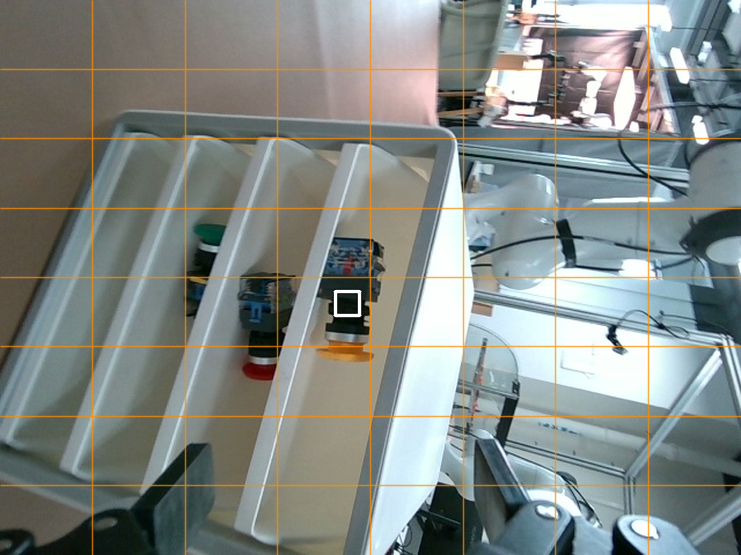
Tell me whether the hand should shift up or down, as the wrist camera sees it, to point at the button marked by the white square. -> Up
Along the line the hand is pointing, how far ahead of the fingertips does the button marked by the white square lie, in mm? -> 130 mm
